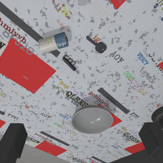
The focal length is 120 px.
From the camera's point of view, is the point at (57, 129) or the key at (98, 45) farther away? The point at (57, 129).
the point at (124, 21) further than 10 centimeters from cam Yes.
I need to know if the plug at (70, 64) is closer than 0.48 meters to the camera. Yes.
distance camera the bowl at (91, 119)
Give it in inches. 14.5 inches.
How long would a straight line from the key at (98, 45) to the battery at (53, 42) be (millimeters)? 87 millimeters.
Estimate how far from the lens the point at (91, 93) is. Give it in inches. 12.4 inches.
